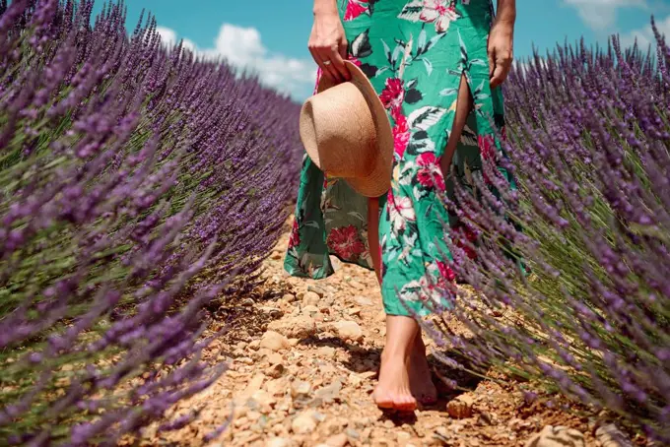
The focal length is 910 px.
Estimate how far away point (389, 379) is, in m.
2.02
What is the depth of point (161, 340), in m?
1.57
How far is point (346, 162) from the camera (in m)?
2.25
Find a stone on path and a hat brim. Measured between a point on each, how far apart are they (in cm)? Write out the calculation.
Stone on path: at (295, 326), depth ~ 261.1 cm
Hat brim: at (382, 136), depth ~ 224.8 cm
Difference in the image plane ~ 55.9 cm
Depth difference = 261.1 - 224.8 = 36.3 cm
Distance = sqrt(difference in the image plane**2 + depth difference**2) = sqrt(55.9**2 + 36.3**2) = 66.7 cm
